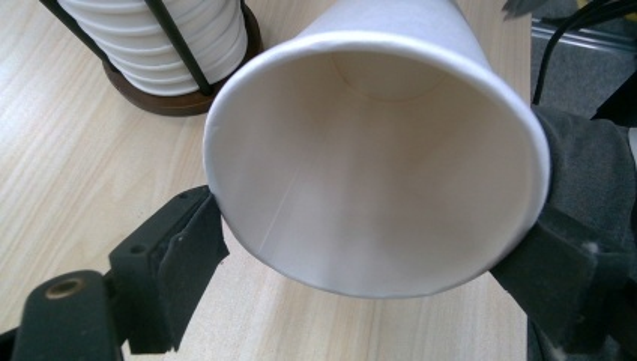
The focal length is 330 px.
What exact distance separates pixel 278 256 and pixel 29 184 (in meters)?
0.19

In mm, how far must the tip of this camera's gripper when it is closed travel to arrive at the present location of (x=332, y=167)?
13

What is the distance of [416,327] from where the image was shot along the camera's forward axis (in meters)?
0.18

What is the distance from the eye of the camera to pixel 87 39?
182 mm

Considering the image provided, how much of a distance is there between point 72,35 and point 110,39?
107mm

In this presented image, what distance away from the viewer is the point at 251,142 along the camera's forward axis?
88 mm

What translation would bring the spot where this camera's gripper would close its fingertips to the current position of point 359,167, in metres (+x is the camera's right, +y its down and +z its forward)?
(0.005, -0.012, 0.005)

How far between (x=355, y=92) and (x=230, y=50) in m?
0.10

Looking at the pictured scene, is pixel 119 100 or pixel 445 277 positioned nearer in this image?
pixel 445 277

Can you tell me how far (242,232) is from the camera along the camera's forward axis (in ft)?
0.29

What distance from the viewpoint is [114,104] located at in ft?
0.71

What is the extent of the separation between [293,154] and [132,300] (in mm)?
60

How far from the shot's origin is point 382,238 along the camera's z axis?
101mm

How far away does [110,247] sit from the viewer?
0.609ft

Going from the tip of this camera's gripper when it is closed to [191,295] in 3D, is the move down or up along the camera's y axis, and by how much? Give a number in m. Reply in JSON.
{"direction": "down", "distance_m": 0.019}

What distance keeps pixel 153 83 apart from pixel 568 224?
0.21m

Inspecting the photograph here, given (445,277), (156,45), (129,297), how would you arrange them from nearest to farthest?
(129,297) < (445,277) < (156,45)

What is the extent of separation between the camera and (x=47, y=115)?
211 millimetres

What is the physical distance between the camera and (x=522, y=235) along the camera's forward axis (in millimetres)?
71

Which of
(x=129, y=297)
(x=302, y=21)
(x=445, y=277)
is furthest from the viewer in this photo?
(x=302, y=21)

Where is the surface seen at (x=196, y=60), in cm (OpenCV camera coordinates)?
(-6.9, -6.7, 18.1)

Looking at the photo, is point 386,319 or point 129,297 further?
point 386,319

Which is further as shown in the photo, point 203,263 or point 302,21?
point 302,21

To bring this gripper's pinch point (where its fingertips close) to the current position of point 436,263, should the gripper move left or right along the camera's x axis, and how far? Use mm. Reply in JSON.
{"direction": "right", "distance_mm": 23}

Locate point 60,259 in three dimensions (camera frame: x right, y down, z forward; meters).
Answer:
(-0.145, 0.044, 0.182)

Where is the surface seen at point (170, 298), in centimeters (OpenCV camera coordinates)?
(-3.0, 2.4, 6.6)

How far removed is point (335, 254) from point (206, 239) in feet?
0.13
